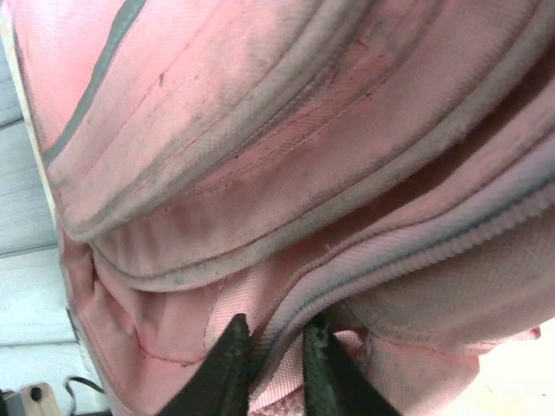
Compute the depth of the spot at pixel (85,373) in camera coordinates.
1: 70.0cm
2: 98.2cm
1
camera to the spot at pixel (47,357) distance pls
1: 133.9cm
2: 277.1cm
3: 64.7cm
4: 573.2cm
3
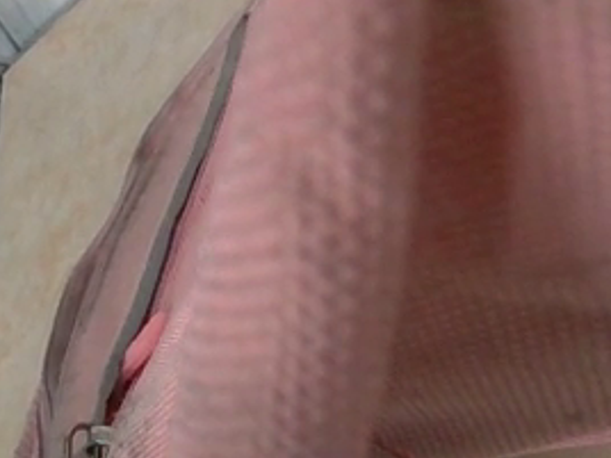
Compute the depth of the spot at pixel (238,356) in camera coordinates.
1: 12.0cm
2: 3.4cm
3: 1.8cm
4: 6.4cm
4
camera to the spot at pixel (356,420) distance pls
1: 3.0cm
2: 6.4cm
3: 13.4cm
4: 28.2cm
2
